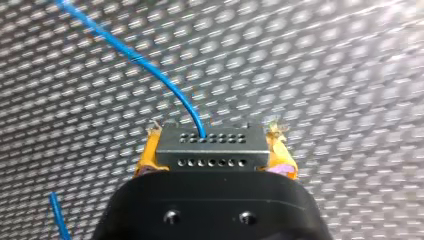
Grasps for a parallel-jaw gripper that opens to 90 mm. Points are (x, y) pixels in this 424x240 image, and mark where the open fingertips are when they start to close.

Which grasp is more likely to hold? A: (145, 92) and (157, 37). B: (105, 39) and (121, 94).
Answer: A

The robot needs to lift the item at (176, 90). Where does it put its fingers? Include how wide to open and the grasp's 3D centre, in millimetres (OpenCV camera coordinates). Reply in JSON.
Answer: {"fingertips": [[146, 80], [152, 48]], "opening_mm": 31, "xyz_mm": [-58, -55, 282]}

